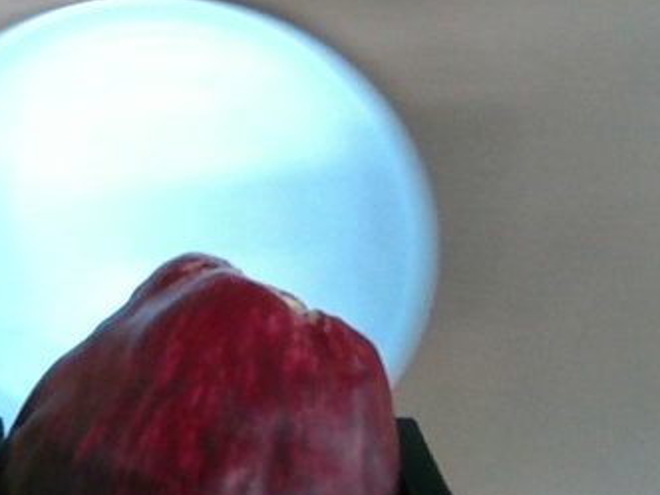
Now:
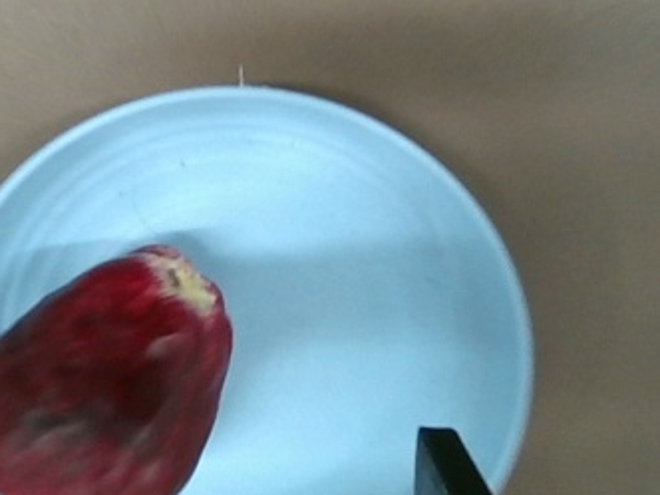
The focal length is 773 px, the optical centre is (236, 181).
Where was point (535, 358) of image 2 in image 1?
[443, 255]
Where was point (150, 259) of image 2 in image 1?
moved
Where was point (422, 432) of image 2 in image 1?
on the gripper
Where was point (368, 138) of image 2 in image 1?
[288, 46]
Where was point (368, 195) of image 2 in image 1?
[289, 101]
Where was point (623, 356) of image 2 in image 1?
[523, 254]
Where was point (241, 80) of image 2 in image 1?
out of view
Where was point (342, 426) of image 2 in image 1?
hidden
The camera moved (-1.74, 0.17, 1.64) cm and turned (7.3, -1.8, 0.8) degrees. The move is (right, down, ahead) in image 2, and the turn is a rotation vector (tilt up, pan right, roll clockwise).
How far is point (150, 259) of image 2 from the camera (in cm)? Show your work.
In image 1: it moved, so can't triangulate
Estimated depth: about 22.3 cm
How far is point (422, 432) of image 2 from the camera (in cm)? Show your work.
In image 1: it moves with the camera, so can't triangulate
Estimated depth: about 14.7 cm
